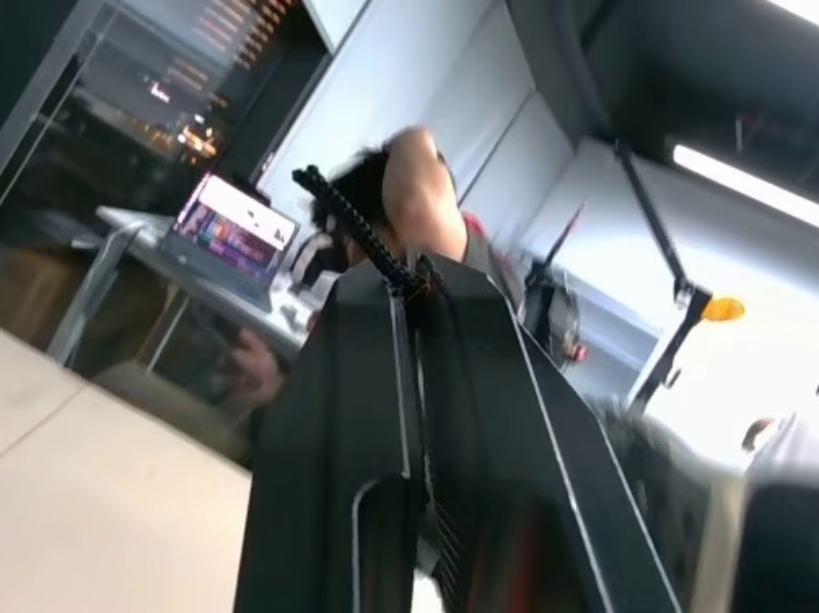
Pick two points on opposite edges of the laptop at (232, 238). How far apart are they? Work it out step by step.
Actual span ~ 28.2 cm
Edge pixels: (182, 209), (281, 267)
Span in the image = sqrt((281 - 182)**2 + (267 - 209)**2) = 115 px
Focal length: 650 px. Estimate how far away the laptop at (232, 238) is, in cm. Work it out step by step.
Depth = focal length * actual span / span in the image = 650 * 28.2 / 115 = 159.4 cm
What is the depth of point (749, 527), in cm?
13.8
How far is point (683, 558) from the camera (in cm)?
13.6
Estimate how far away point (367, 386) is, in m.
0.068
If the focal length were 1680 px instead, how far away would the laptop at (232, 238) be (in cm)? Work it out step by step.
Depth = focal length * actual span / span in the image = 1680 * 28.2 / 115 = 412.0 cm
